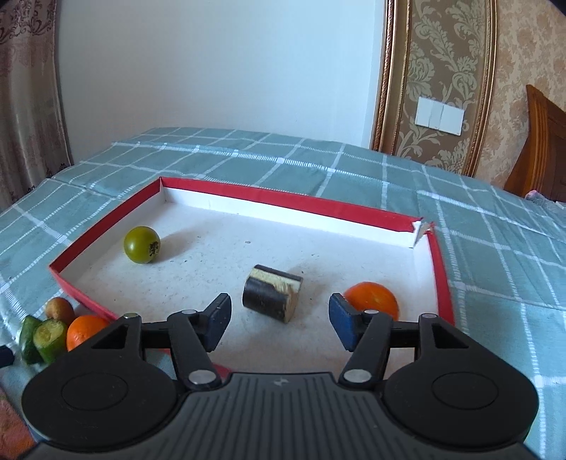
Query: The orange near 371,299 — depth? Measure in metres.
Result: It's about 0.165 m away.
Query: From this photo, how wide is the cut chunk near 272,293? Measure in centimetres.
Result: Something like 3.7 cm.
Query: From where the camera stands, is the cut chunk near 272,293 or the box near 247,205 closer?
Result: The cut chunk is the nearer one.
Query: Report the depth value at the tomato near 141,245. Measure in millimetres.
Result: That's 208 mm.
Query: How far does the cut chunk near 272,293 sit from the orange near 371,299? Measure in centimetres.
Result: Estimated: 6.6 cm.
